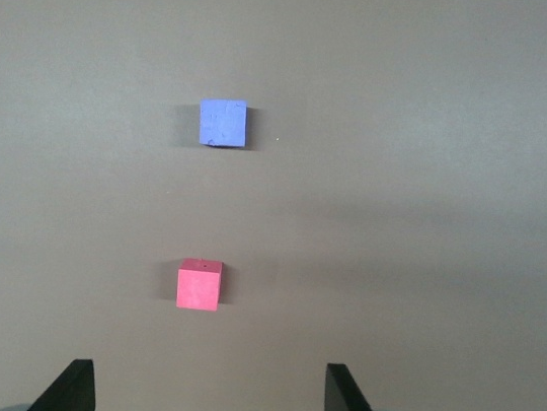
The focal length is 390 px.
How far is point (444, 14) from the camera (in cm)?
54.5
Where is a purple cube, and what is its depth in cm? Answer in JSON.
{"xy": [222, 116], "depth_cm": 52.3}
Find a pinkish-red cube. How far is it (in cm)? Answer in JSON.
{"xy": [199, 275], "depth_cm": 57.1}
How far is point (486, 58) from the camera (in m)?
0.556
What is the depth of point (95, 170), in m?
0.602
